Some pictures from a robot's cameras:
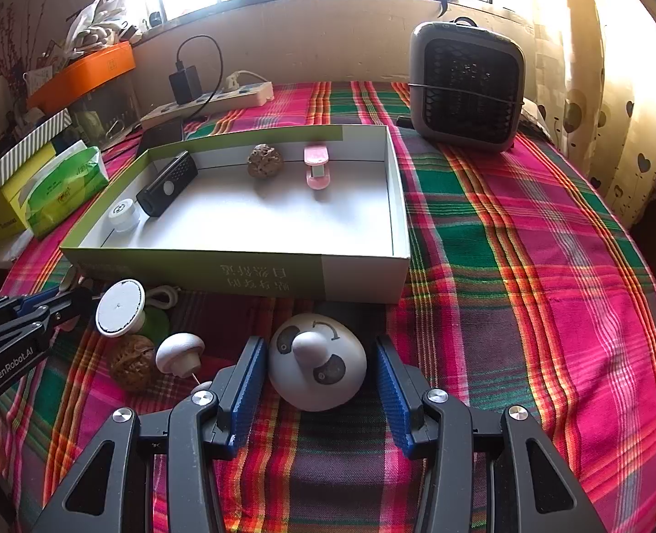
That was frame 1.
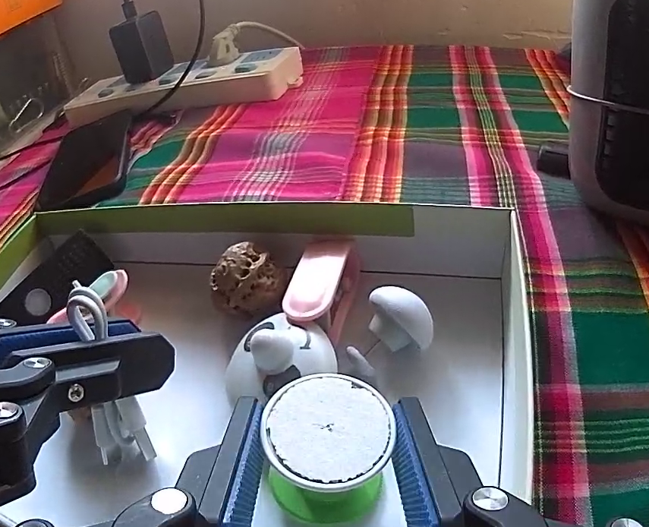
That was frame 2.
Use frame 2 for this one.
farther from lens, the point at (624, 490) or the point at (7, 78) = point at (7, 78)
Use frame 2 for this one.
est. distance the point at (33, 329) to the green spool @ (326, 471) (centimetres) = 10.1
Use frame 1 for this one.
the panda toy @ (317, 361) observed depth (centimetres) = 10.3
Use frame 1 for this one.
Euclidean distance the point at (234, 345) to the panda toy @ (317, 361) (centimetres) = 5.2
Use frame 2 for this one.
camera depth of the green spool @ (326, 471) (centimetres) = 10.0
